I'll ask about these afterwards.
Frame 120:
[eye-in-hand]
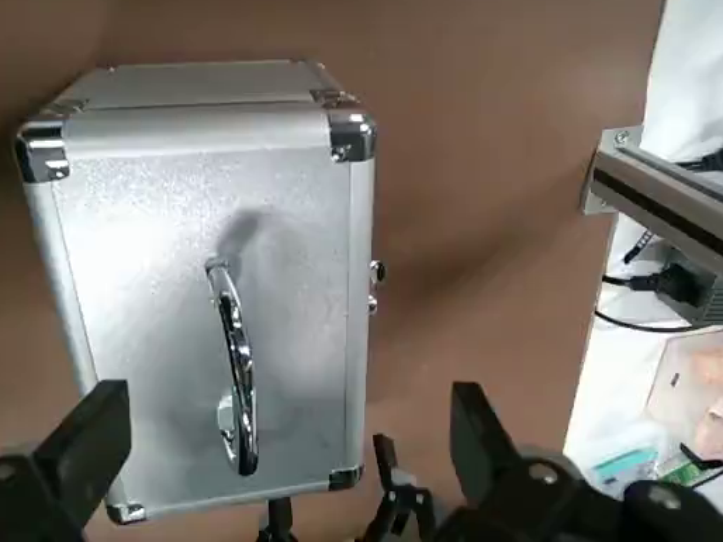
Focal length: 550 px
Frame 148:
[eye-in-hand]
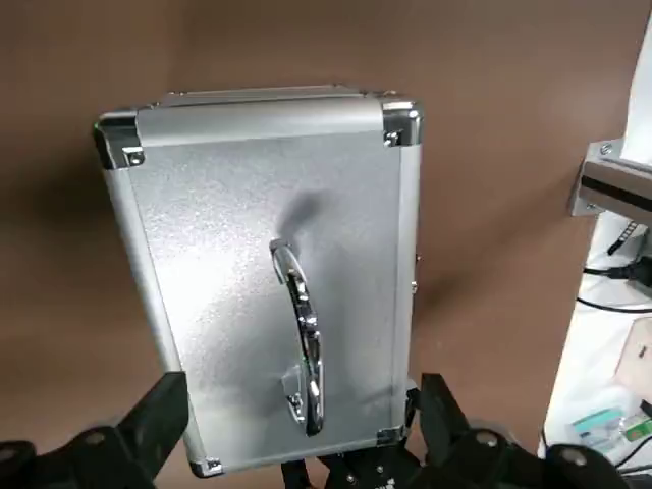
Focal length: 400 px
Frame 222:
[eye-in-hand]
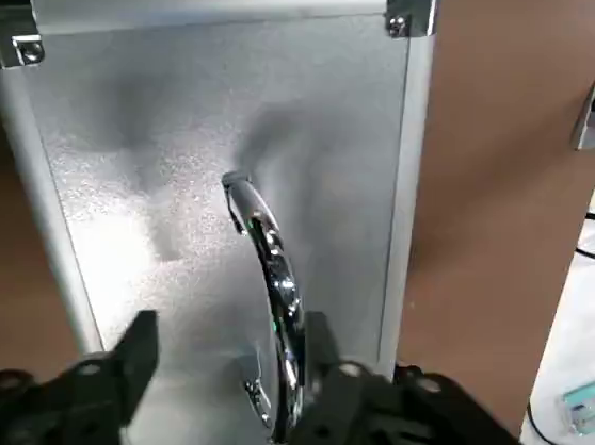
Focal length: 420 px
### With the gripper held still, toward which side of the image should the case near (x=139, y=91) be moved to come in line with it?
right

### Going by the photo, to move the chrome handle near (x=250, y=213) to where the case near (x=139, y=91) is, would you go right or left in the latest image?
left

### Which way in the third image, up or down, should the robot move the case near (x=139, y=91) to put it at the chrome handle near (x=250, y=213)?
down

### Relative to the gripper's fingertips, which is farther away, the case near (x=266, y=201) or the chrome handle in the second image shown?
the case

